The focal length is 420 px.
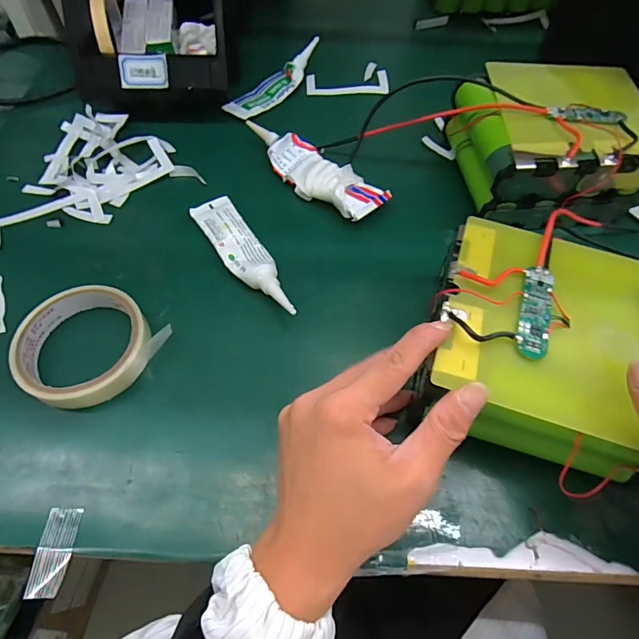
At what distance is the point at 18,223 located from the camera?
38.5cm

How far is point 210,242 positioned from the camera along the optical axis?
369mm

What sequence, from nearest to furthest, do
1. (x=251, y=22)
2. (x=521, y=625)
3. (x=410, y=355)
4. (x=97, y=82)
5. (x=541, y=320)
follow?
(x=410, y=355) → (x=541, y=320) → (x=521, y=625) → (x=97, y=82) → (x=251, y=22)

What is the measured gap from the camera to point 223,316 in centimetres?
33.5

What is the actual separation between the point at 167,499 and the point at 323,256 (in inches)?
8.95

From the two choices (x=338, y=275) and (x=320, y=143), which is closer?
(x=338, y=275)

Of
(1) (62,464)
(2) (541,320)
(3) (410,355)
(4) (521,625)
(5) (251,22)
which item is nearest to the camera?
(3) (410,355)

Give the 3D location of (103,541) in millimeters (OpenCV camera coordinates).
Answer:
(-131, 135, 254)

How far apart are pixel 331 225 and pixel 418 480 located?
25.6 centimetres

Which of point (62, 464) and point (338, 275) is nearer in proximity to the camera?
point (62, 464)

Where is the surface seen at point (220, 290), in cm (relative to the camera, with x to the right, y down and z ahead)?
(-8.2, -2.4, 34.7)

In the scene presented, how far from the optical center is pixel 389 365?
0.732 ft

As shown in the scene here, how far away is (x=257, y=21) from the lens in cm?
57.9

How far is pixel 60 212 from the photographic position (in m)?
0.39

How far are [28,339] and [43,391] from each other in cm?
4.9

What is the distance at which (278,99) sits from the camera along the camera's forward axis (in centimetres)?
48.8

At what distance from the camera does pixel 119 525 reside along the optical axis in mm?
258

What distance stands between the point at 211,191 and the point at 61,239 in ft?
0.46

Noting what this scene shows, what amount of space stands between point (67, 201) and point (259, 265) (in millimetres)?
206

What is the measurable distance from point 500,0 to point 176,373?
2.136 feet

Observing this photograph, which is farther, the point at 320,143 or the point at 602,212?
the point at 320,143

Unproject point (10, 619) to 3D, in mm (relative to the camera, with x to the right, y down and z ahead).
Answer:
(-435, 423, 590)

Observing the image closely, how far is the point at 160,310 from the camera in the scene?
341 millimetres
